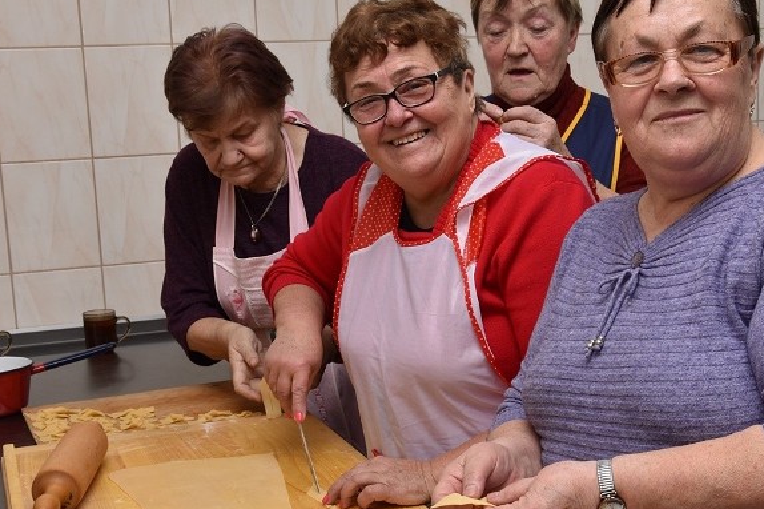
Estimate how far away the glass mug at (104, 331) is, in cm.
272.3
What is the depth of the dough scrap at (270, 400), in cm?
193.1
